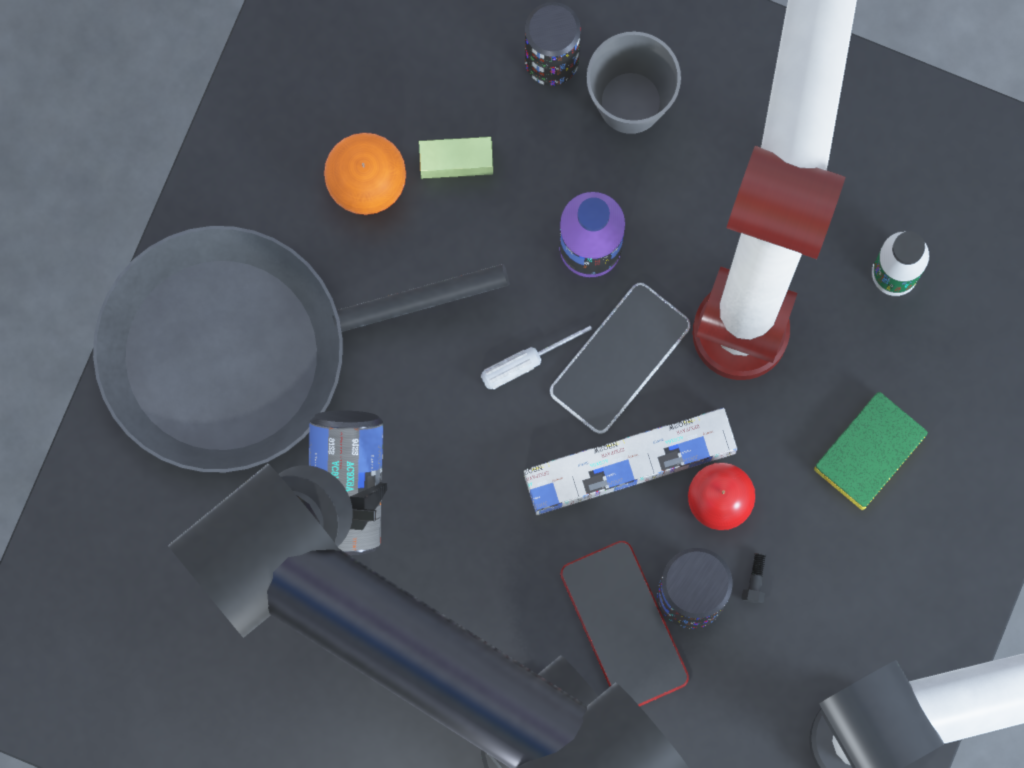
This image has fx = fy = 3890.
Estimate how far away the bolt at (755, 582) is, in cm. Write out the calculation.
Actual size: about 4.9 cm
Endpoints: (752, 602), (760, 553)
Apparent size = sqrt((760 - 752)^2 + (602 - 553)^2) = 50 px
Distance = focal length * actual size / apparent size = 3890 * 4.9 / 50 = 381.2 cm
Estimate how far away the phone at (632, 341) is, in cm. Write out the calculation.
Actual size: about 14.3 cm
Endpoints: (574, 414), (666, 301)
Apparent size = sqrt((666 - 574)^2 + (414 - 301)^2) = 146 px
Distance = focal length * actual size / apparent size = 3890 * 14.3 / 146 = 381.0 cm
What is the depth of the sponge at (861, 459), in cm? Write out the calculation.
Actual size: about 10.0 cm
Endpoints: (837, 489), (903, 411)
Apparent size = sqrt((903 - 837)^2 + (489 - 411)^2) = 102 px
Distance = focal length * actual size / apparent size = 3890 * 10.0 / 102 = 381.4 cm
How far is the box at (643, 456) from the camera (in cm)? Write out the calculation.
Actual size: about 20.1 cm
Endpoints: (530, 492), (730, 430)
Apparent size = sqrt((730 - 530)^2 + (492 - 430)^2) = 209 px
Distance = focal length * actual size / apparent size = 3890 * 20.1 / 209 = 374.1 cm
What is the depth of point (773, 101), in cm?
313.0
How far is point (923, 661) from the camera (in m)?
3.734
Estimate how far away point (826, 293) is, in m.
3.787
